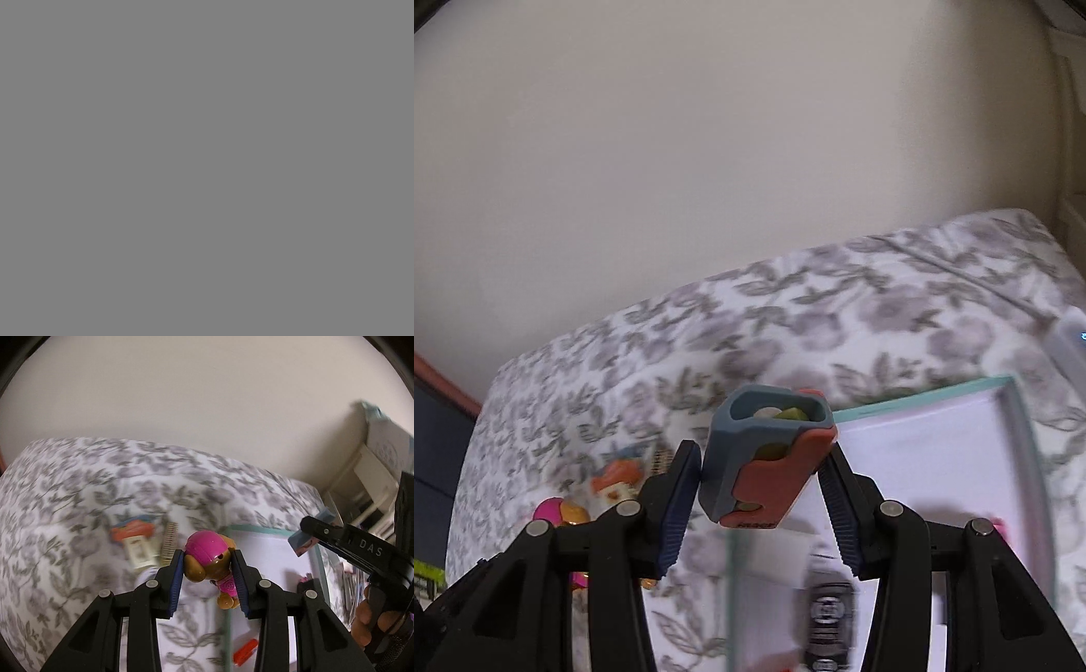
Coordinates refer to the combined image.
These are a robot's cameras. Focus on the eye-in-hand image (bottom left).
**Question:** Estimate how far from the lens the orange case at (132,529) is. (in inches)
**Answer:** 9.2 in

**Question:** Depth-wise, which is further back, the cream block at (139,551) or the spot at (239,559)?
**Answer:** the cream block at (139,551)

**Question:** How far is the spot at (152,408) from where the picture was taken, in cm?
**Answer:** 34.6 cm

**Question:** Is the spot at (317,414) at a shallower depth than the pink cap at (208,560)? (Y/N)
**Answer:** N

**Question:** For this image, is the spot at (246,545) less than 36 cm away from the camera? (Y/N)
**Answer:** Y

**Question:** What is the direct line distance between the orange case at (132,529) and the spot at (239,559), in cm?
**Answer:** 19.4 cm

